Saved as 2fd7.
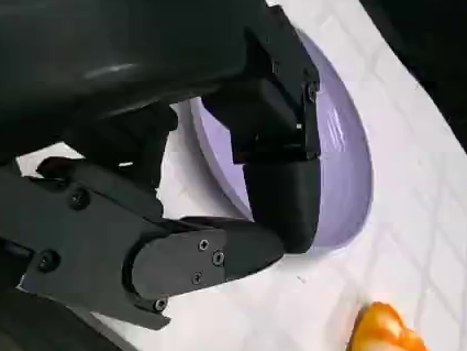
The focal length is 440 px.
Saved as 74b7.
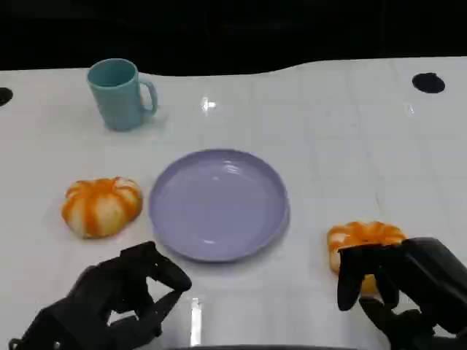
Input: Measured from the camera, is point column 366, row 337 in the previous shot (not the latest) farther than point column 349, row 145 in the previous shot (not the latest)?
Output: No.
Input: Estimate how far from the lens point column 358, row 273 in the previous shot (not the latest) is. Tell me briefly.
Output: About 37.5 cm from the camera.
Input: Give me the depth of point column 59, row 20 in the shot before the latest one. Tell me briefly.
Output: Depth: 5.8 cm.
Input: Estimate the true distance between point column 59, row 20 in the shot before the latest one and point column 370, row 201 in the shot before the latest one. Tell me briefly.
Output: Around 34.9 cm, point to point.
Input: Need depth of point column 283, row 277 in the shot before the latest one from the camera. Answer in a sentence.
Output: It's about 31.3 cm away.
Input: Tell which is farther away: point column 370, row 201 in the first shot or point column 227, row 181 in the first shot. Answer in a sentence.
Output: That's point column 370, row 201 in the first shot.
